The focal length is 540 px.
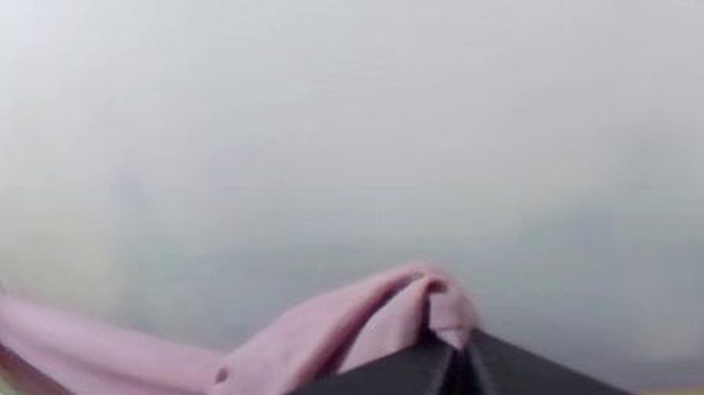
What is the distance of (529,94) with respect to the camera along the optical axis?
15.26 inches

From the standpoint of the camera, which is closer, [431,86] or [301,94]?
[431,86]

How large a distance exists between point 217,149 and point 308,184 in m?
0.104

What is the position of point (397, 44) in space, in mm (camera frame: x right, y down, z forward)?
(33, -118, 406)

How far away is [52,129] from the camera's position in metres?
0.620

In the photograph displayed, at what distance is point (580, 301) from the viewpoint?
467mm

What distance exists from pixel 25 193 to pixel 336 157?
1.795ft

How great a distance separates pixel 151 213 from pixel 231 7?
0.293 m

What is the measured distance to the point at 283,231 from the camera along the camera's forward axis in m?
0.559

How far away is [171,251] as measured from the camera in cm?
64.9

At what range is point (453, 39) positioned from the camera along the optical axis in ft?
1.270

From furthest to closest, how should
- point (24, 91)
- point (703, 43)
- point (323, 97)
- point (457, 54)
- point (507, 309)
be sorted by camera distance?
1. point (24, 91)
2. point (507, 309)
3. point (323, 97)
4. point (457, 54)
5. point (703, 43)

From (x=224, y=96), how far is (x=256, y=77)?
0.043m

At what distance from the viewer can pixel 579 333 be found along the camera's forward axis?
486 mm

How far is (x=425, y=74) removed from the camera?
1.350 ft

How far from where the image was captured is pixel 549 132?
39.8cm

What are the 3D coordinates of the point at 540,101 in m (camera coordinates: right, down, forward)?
(0.141, -0.074, 0.387)

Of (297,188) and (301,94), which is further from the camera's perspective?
(297,188)

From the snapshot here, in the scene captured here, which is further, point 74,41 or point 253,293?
point 253,293

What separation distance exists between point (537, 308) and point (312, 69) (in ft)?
0.999

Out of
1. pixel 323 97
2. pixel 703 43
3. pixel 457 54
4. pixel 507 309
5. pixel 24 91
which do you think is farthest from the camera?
pixel 24 91

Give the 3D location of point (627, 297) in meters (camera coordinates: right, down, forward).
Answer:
(0.252, 0.094, 0.446)

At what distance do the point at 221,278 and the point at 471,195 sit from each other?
335 millimetres
